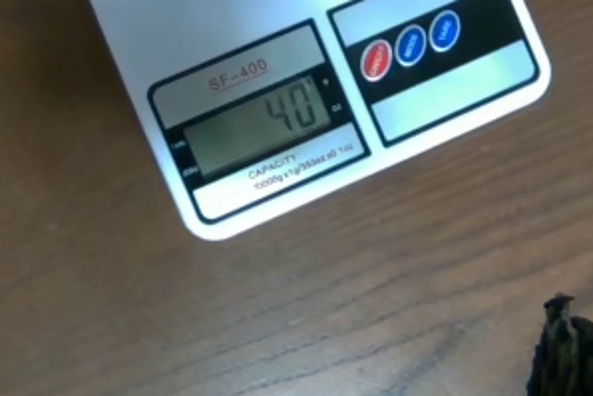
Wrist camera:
Compared to the display, which way vertically is the white scale at pixel x=325, y=42 in the image, down or up? up
Does the display measure over 8.4mm across? (Y/N) Y
